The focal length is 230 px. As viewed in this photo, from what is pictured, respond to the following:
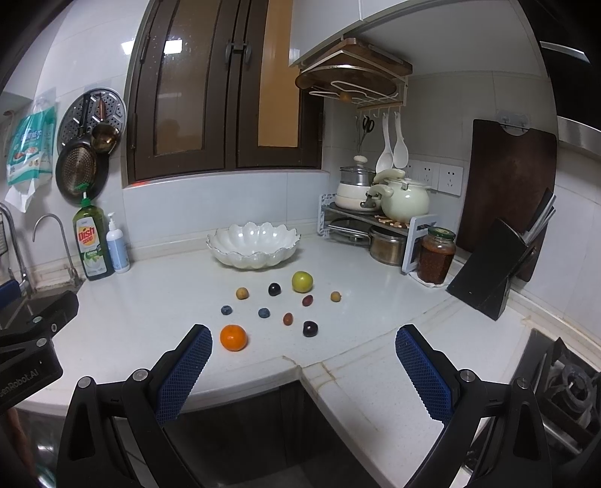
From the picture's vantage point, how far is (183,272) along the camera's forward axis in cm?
59.9

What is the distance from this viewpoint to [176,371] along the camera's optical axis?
71 mm

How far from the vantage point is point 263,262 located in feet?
1.955

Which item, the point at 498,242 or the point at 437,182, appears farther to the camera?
the point at 437,182

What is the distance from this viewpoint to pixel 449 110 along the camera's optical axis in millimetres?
513

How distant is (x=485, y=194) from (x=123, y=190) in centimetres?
108.6

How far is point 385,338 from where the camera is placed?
1.295 feet

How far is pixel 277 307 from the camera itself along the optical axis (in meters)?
0.480

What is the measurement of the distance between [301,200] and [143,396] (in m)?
0.880

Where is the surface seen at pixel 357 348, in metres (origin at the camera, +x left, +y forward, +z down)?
(-0.092, 0.371, 0.156)

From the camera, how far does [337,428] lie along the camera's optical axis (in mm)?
246

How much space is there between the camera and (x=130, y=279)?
0.537m

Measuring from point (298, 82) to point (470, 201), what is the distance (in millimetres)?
645

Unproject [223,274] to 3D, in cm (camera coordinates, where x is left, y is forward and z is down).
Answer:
(21.9, 60.4, 4.4)

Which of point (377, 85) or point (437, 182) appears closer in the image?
point (377, 85)

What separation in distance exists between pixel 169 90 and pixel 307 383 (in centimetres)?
95.1

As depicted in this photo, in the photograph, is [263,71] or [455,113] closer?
[455,113]
